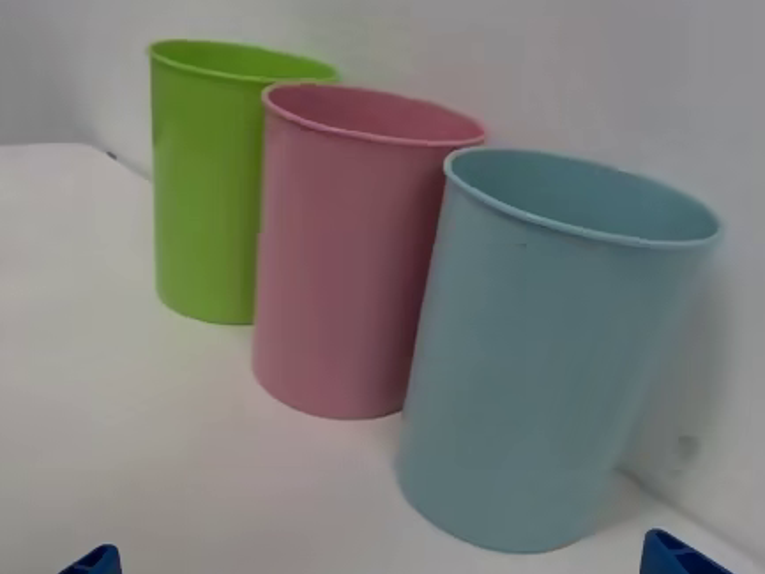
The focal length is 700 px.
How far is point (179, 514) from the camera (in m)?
0.435
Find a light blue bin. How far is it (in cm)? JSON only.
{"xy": [552, 359], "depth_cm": 37.5}
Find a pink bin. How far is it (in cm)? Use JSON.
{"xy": [354, 260], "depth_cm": 47.7}
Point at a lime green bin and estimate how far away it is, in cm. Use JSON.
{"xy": [227, 181], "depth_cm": 57.5}
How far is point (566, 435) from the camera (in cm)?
40.3
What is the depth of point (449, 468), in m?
0.441
